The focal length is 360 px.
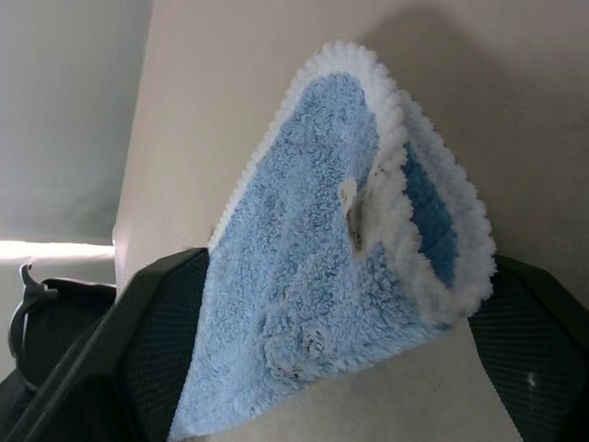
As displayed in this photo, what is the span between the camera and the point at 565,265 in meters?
0.075

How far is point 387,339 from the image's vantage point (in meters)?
0.071

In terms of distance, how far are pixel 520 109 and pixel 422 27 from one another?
0.131 ft

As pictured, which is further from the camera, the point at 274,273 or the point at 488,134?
the point at 274,273

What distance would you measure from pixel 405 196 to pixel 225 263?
11.8 cm

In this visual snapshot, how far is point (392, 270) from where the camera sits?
0.069 m

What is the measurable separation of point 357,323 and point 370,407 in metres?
0.052

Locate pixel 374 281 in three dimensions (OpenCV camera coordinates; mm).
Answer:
(17, 12, 71)

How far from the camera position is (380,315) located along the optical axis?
0.070 m

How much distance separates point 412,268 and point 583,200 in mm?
41

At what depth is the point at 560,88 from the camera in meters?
0.076

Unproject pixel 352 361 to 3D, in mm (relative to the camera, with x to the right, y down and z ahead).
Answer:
(14, 31, 78)

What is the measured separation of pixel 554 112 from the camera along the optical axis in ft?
0.254

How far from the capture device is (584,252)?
0.074 meters

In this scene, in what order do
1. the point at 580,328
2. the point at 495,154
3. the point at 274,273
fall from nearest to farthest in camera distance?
the point at 580,328 → the point at 495,154 → the point at 274,273

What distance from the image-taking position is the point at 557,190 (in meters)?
0.077

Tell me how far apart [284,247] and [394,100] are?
65 millimetres

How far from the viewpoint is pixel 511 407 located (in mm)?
72

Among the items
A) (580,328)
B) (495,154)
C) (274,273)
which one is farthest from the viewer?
(274,273)

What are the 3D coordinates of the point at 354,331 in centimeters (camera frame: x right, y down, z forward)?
(1.4, 2.3, 7.6)

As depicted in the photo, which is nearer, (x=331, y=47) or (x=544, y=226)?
(x=544, y=226)

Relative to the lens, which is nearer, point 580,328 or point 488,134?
point 580,328

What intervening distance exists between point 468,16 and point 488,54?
0.51 inches
